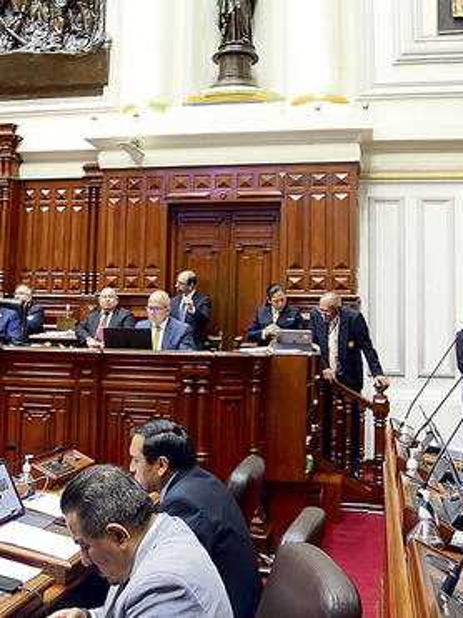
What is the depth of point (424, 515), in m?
1.49
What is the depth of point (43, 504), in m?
2.47
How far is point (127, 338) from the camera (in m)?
3.76
